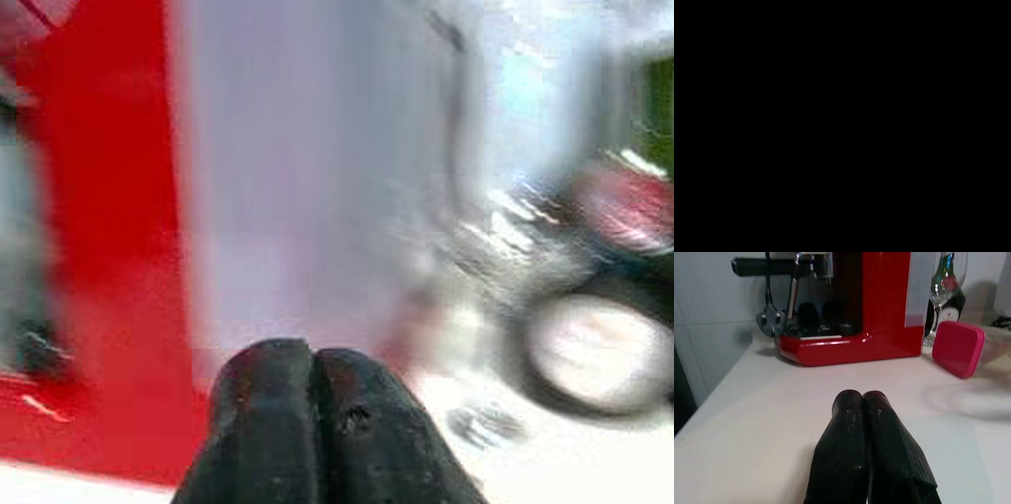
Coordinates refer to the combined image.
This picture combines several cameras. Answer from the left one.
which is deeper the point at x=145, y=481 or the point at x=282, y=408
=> That's the point at x=145, y=481.
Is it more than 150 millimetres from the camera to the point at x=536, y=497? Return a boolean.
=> true
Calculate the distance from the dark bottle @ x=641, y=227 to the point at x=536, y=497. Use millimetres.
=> I'd say 122 millimetres.
